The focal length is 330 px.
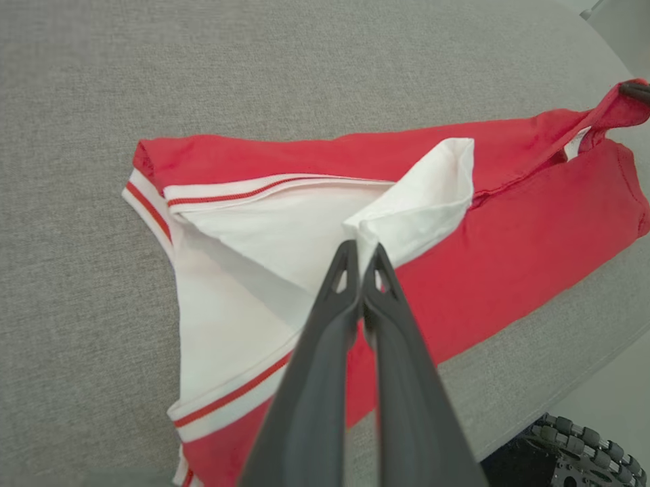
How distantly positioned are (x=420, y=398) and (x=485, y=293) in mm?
193

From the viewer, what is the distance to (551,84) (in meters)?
0.35

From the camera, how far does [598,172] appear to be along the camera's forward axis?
30.1 centimetres

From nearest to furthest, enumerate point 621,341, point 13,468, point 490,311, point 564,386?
point 13,468 < point 490,311 < point 564,386 < point 621,341

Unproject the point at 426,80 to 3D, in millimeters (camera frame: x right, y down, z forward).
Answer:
(90, -146, 282)

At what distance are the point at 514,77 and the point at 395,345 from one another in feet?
1.25

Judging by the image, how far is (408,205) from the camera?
0.13m

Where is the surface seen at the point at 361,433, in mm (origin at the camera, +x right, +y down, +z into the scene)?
(20, 107, 185)

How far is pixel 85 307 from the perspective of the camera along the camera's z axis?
160mm

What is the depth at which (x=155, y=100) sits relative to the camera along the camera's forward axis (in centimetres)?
20.1

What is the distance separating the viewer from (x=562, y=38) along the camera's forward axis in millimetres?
428

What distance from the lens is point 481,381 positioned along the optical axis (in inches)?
8.56

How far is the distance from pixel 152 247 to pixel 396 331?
0.15 meters

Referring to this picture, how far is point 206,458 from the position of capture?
0.14m

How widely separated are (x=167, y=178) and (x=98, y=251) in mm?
49

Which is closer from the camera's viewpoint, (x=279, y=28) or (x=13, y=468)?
(x=13, y=468)

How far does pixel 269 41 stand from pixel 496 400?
12.13 inches

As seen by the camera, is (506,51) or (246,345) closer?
(246,345)

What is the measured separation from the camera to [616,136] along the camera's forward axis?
1.207 ft

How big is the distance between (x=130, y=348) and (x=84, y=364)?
19mm

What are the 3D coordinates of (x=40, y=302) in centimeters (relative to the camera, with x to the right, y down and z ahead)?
(-12.9, 2.7, 15.5)

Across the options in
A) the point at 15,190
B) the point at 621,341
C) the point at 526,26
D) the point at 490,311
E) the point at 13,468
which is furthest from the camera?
the point at 526,26
